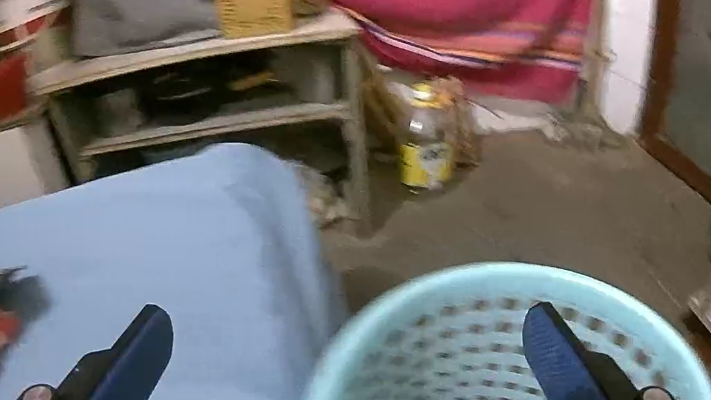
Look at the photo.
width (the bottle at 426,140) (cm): 14.7
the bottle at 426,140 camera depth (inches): 47.5
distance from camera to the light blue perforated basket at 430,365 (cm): 31.1
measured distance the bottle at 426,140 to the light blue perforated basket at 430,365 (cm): 95.2
